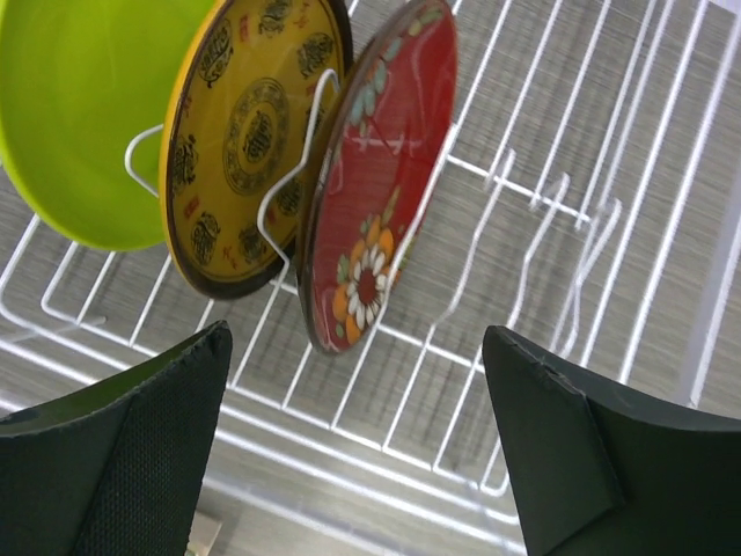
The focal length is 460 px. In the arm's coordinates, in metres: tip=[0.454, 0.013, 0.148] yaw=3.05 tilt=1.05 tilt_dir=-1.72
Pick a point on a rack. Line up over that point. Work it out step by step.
Rack: at (395, 410)
Spot straight below the gripper: (347, 341)
Offset right in the image ≈ 0.035 m
Offset up in the image ≈ -0.038 m
Image right, in the arm's axes = (cos(yaw), sin(yaw)) = (cos(3.05), sin(3.05)) = (-0.996, 0.091)
Image up, in the arm's axes = (-sin(yaw), cos(yaw)) = (-0.091, -0.996)
Move = offset right * image right + offset up * image up = 0.035 * (-0.996, 0.091) + (-0.038) * (-0.091, -0.996) = (-0.031, 0.041) m
Target = tip + move = (0.454, 0.013) + (-0.031, 0.041) = (0.423, 0.054) m
Length of the move = sqrt((-0.031)^2 + 0.041^2) = 0.051 m
Lined up already (within 0.02 m)? 0.051 >= 0.02, so no
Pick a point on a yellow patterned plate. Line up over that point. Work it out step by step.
Yellow patterned plate: at (258, 57)
Spot straight below the gripper: (347, 341)
Offset right in the image ≈ -0.041 m
Offset up in the image ≈ 0.116 m
Image right, in the arm's axes = (cos(yaw), sin(yaw)) = (cos(3.05), sin(3.05)) = (-0.996, 0.091)
Image up, in the arm's axes = (-sin(yaw), cos(yaw)) = (-0.091, -0.996)
Move = offset right * image right + offset up * image up = -0.041 * (-0.996, 0.091) + 0.116 * (-0.091, -0.996) = (0.030, -0.119) m
Target = tip + move = (0.454, 0.013) + (0.030, -0.119) = (0.484, -0.106) m
Length of the move = sqrt(0.030^2 + (-0.119)^2) = 0.123 m
Lined up already (within 0.02 m)? 0.123 >= 0.02, so no
